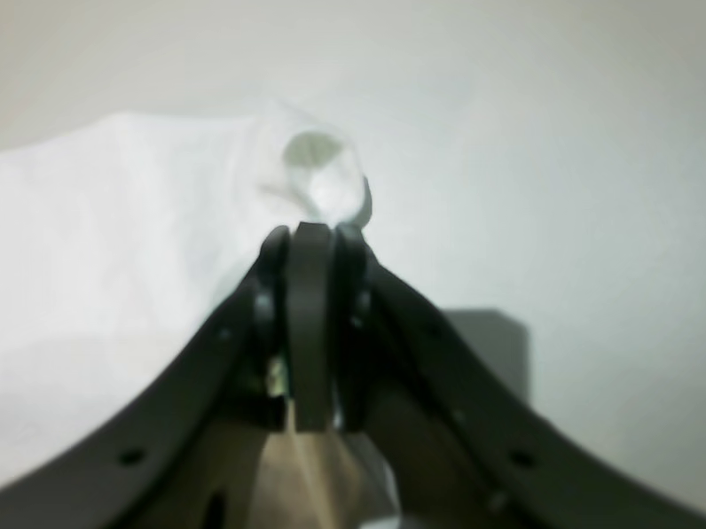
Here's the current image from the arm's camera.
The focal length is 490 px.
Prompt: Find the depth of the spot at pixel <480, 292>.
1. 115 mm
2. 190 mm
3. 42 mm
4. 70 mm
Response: 1. 115 mm

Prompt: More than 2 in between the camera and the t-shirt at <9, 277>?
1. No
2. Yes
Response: 2. Yes

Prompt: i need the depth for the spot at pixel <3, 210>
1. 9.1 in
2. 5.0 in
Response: 2. 5.0 in

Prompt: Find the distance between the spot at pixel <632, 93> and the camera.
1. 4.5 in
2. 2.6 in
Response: 1. 4.5 in

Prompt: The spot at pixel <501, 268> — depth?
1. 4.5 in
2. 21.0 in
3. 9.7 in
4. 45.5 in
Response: 1. 4.5 in

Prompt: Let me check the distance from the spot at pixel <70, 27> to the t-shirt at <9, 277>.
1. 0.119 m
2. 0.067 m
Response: 2. 0.067 m

